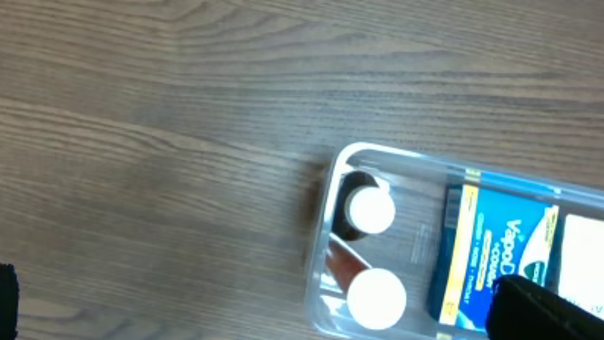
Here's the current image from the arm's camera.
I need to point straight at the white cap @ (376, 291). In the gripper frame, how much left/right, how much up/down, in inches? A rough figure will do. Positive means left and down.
-3, 6
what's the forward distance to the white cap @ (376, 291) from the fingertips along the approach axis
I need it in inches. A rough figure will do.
6
